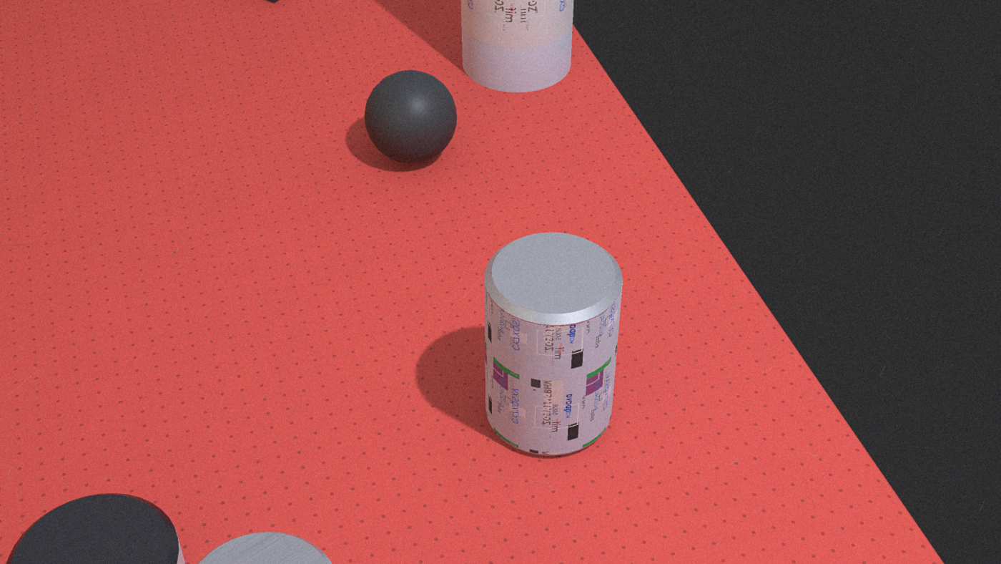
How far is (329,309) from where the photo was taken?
0.826m

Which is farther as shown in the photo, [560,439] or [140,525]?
[560,439]

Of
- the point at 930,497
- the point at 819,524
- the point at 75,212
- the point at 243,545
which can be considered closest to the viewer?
the point at 243,545

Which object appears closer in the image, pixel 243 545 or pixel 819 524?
pixel 243 545

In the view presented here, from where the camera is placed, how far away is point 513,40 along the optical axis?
0.982 meters

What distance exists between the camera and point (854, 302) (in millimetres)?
2227

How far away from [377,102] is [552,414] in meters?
0.304

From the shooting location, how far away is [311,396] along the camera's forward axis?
0.769 meters

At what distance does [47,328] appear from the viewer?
81.3cm

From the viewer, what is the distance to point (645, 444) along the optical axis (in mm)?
740

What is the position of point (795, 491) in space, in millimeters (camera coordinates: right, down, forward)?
(164, 116, 715)

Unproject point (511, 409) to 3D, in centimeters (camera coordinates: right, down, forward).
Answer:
(0.6, 7.0, 71.4)

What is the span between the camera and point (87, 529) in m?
0.652

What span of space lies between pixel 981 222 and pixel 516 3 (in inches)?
66.21

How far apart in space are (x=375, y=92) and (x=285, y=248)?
0.429ft

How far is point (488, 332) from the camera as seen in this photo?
2.291ft

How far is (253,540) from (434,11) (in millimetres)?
689

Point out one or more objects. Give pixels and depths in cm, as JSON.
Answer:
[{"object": "can", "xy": [550, 341], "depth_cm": 66.9}]
